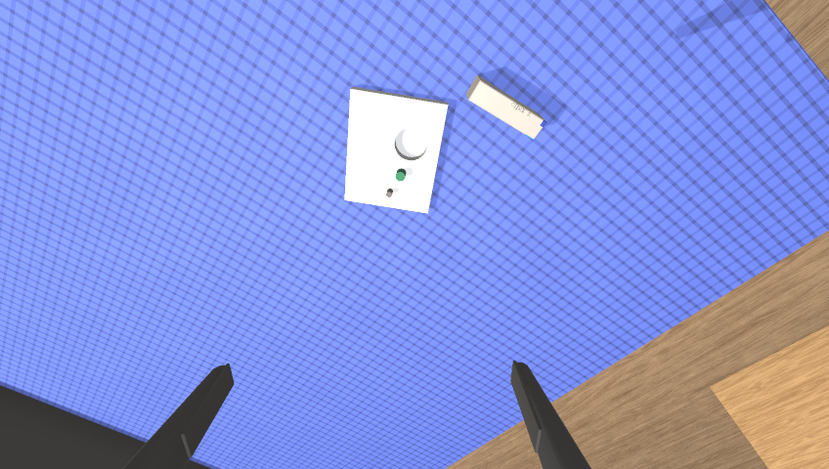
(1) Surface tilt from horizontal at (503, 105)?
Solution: 0°
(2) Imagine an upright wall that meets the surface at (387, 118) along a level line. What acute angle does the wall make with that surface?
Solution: 90°
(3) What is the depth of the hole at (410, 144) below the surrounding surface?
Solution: 10 mm
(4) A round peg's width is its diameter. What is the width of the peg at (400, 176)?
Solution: 9 mm
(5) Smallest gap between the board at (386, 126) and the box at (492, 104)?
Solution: 18 mm
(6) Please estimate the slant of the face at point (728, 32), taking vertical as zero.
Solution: 90°
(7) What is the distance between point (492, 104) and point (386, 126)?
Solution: 97 mm
